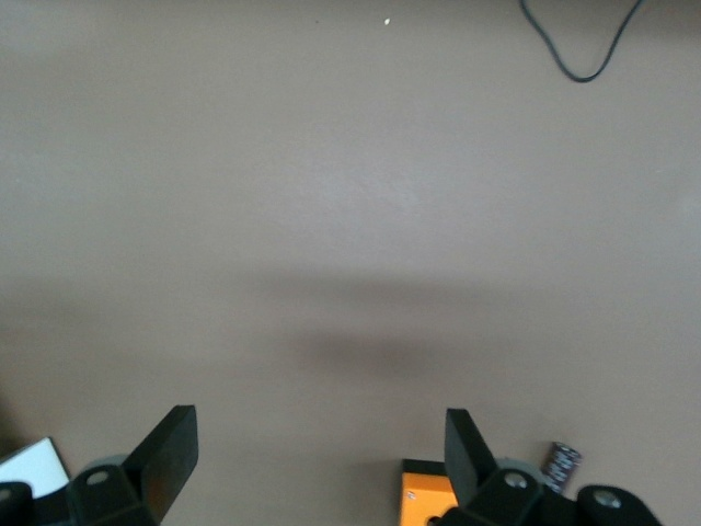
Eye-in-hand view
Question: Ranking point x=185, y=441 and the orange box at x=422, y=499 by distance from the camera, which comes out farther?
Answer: orange box at x=422, y=499

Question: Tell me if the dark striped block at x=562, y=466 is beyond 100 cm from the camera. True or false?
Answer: false

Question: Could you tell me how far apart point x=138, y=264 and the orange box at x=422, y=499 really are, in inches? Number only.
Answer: 17.0

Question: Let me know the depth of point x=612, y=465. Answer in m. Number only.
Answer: 0.508

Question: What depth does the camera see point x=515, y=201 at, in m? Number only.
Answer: 0.488

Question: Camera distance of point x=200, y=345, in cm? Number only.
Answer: 52.6

